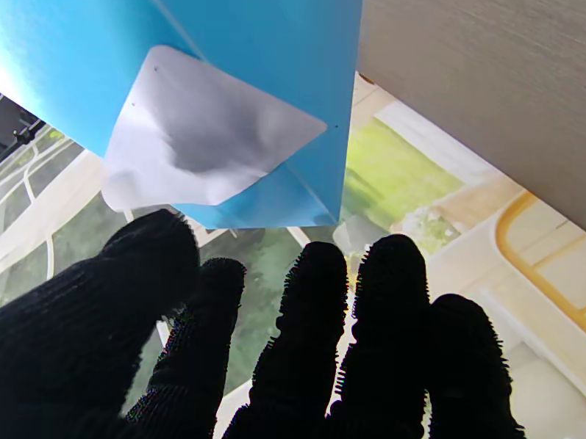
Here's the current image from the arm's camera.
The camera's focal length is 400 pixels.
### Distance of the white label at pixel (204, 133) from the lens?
It's 9.5 centimetres away.

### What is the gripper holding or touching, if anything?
Nothing clearly held

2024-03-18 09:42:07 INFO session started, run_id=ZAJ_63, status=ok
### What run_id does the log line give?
ZAJ_63

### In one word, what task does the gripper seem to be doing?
Grasping

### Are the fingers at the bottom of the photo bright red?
No, they are black.

